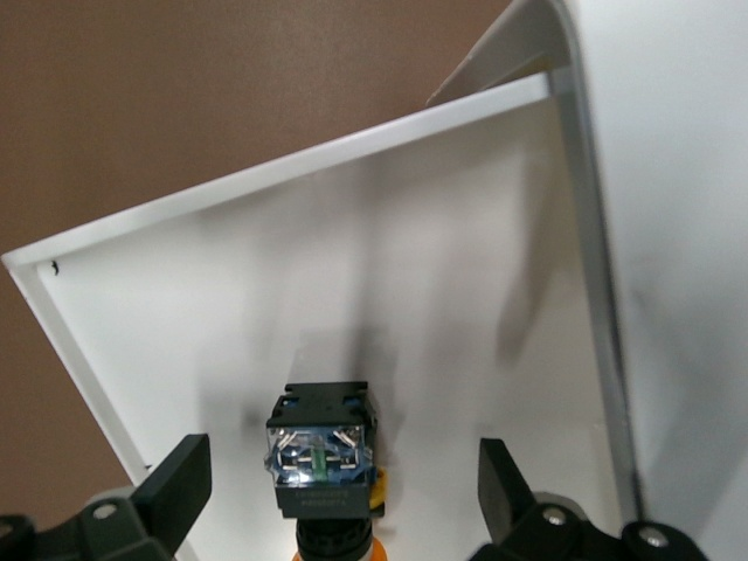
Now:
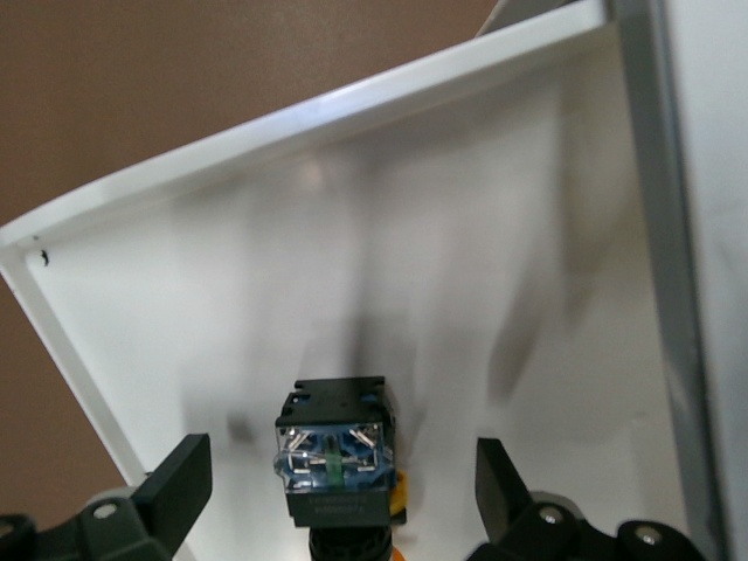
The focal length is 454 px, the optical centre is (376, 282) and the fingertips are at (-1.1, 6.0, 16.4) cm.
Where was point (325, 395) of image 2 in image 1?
[312, 399]
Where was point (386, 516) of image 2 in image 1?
[366, 509]
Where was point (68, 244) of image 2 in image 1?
[77, 257]
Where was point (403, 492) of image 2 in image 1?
[383, 488]
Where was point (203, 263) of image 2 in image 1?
[206, 277]
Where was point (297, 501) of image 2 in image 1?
[285, 495]
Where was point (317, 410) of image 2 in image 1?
[304, 413]
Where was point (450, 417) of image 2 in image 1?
[428, 420]
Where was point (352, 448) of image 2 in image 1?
[336, 447]
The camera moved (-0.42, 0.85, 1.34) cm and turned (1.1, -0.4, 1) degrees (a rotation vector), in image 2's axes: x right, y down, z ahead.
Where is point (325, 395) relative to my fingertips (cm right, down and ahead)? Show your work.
In image 1: (312, 399)
Lens distortion: small
Without the rotation = (312, 399) rotated by (-1.1, 0.4, -1) degrees = (317, 409)
Disparity in y = 409 - 395 = 14 px
Pixels from centre = 409 - 282 = 127 px
Depth = (focal length * move down - pixels from centre * move ahead) / disparity = (454 * 0.85 - 127 * 1.34) / 14 = (385.9 - 170.18) / 14 = 215.72 / 14 = 15.4 cm
Right of the camera = (x - centre x) * depth / focal length = (325 - 376) * 15.4 / 454 = -1.7 cm
Down from the camera = (y - centre y) * depth / focal length = (395 - 282) * 15.4 / 454 = 3.8 cm
Offset = (right, down, depth) - fingertips = (-1.7, 3.8, 15.4) - (-1.1, 6.0, 16.4) = (-0.6, -2.2, -1.0) cm
Would the fingertips close on that exact spot? no
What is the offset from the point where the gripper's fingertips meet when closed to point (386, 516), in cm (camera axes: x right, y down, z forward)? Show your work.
In image 1: (366, 509)
Lens distortion: small
Without the rotation = (366, 509) rotated by (-1.1, 0.4, -1) degrees = (373, 520)
Disparity in x = 373 - 386 = -13 px
Pixels from centre = 373 - 376 = -3 px
Depth = (focal length * move right - pixels from centre * move ahead) / disparity = (454 * (-0.42) - (-3) * 1.34) / (-13) = (-190.68 - (-4.02)) / (-13) = -186.66 / (-13) = 14.4 cm
Right of the camera = (x - centre x) * depth / focal length = (386 - 376) * 14.4 / 454 = 0.3 cm
Down from the camera = (y - centre y) * depth / focal length = (516 - 282) * 14.4 / 454 = 7.4 cm
Offset = (right, down, depth) - fingertips = (0.3, 7.4, 14.4) - (-1.1, 6.0, 16.4) = (1.4, 1.4, -2.0) cm
Would the fingertips close on that exact spot? maybe
